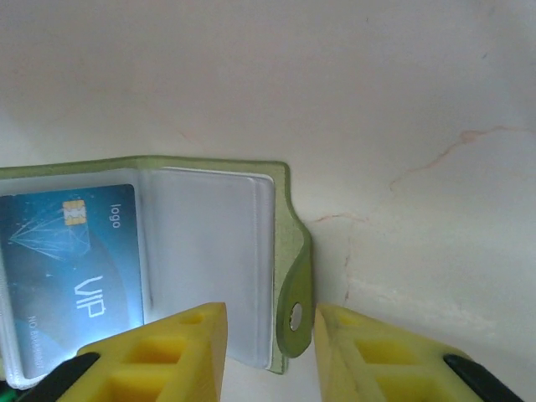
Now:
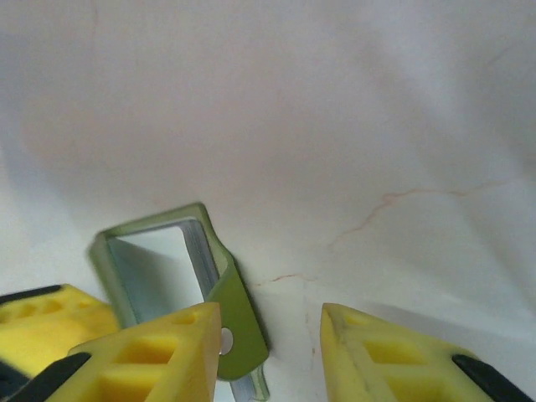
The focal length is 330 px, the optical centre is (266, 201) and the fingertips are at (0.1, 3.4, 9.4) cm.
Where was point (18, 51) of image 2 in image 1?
out of view
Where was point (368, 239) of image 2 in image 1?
[434, 177]
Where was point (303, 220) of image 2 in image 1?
[368, 158]
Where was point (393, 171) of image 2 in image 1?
[476, 110]
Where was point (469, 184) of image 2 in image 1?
out of view
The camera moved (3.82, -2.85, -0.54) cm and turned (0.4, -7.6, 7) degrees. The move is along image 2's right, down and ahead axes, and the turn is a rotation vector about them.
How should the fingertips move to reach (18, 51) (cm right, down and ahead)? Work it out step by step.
Same point in image 1: out of view, so can't triangulate
Depth by eye ≈ 21.7 cm
Right of the camera ≈ -16.5 cm
Down from the camera ≈ -10.0 cm
From the fingertips = (right, down, depth) − fingertips = (-16.5, -10.0, 21.7) − (0.1, 3.4, 9.4) = (-16.6, -13.4, 12.3) cm
Would the fingertips close on that exact spot? no
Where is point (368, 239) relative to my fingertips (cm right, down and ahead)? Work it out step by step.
Same point in image 1: (434, 177)
Lens distortion: small
Without the rotation = (434, 177) rotated by (-0.4, 7.6, -7) degrees = (489, 153)
Disparity in x = 489 − 368 = 121 px
Pixels from centre = 489 − 266 = 223 px
Depth = (focal length × move right − pixels from centre × move ahead) ÷ disparity = (330 × 3.82 − 223 × (-0.54)) ÷ 121 = (1260.6 − (-120.42)) ÷ 121 = 1381.02 ÷ 121 = 11.4 cm
Right of the camera = (x − centre x) × depth ÷ focal length = (368 − 266) × 11.4 ÷ 330 = 3.5 cm
Down from the camera = (y − centre y) × depth ÷ focal length = (239 − 201) × 11.4 ÷ 330 = 1.3 cm
From the fingertips = (right, down, depth) − fingertips = (3.5, 1.3, 11.4) − (0.1, 3.4, 9.4) = (3.4, -2.1, 2.0) cm
Would the fingertips close on that exact spot? no
